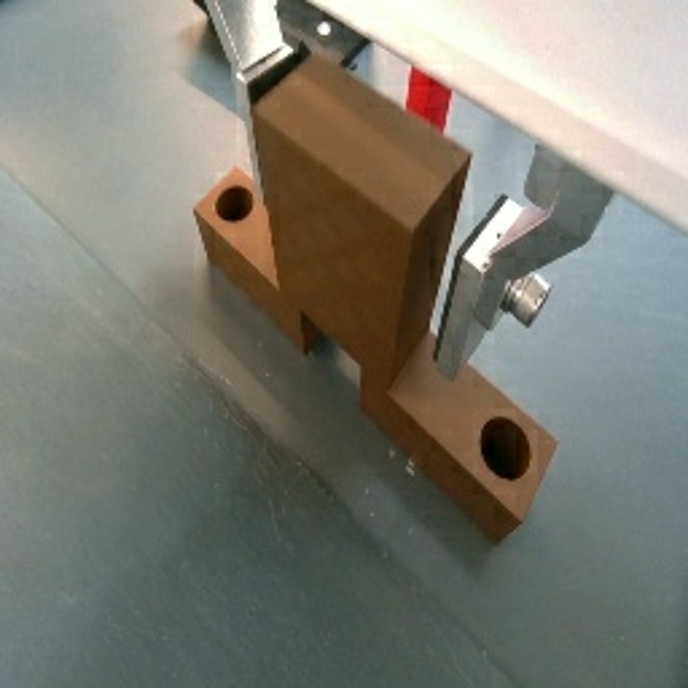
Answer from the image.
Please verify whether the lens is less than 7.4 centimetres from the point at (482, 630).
No

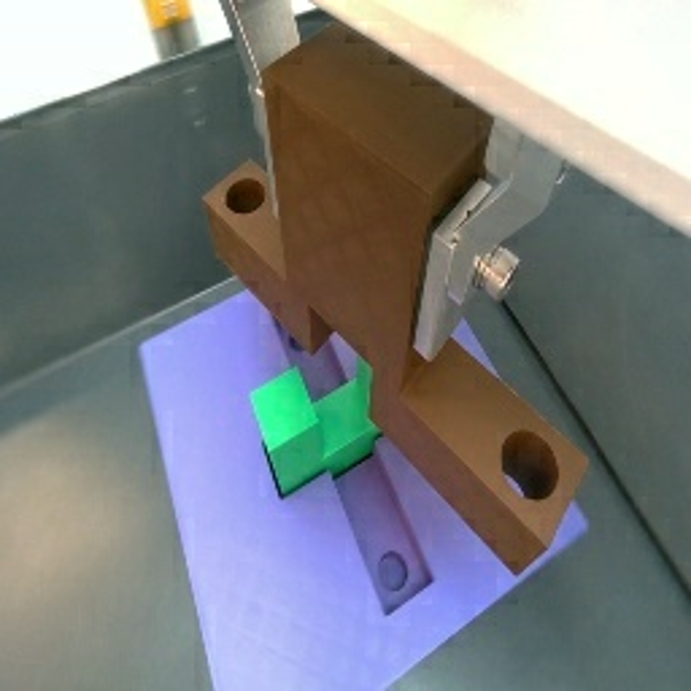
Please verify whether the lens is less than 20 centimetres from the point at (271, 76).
Yes

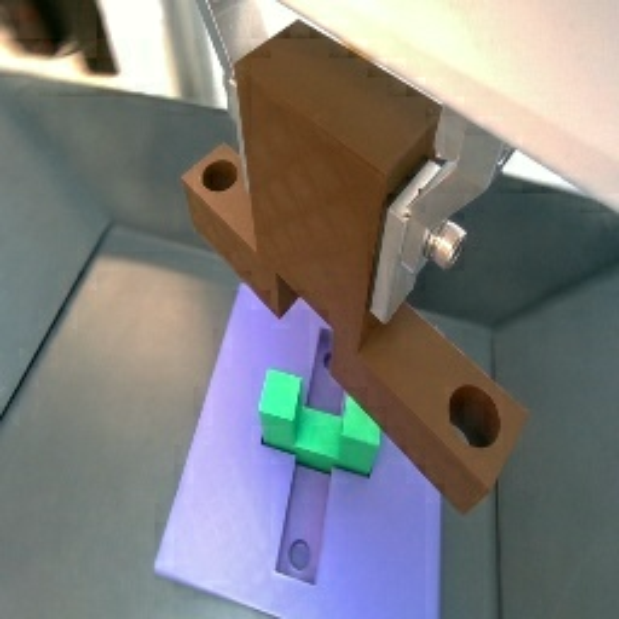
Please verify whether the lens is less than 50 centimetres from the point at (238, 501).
Yes

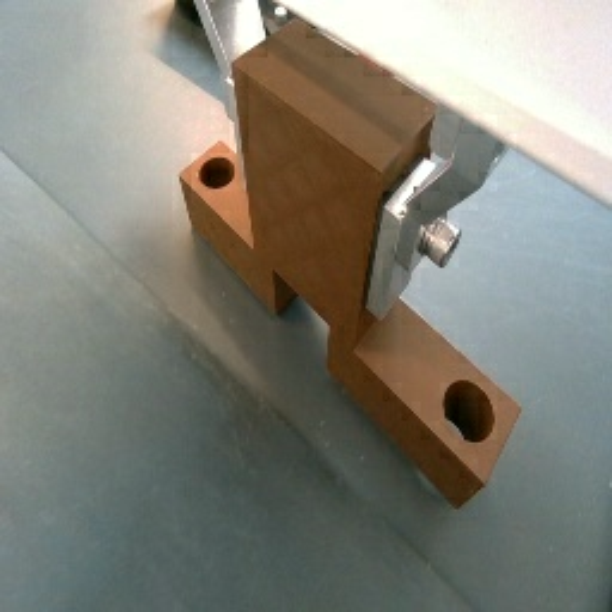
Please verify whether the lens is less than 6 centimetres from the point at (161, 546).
No

